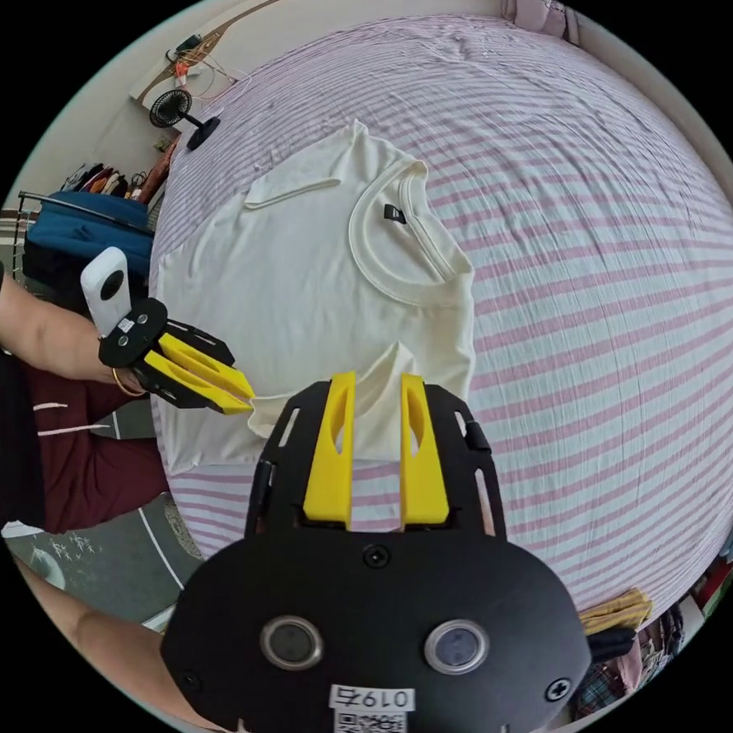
The range offset of the spot at [240, 349] beyond the spot at [542, 393] is 5.0 in.
The range from the camera to the spot at [450, 284] is 7.6 in.
From the lens, the spot at [465, 273] is about 7.2 in away.
Along the camera's viewing axis, the spot at [258, 231] is 12.7 in out.
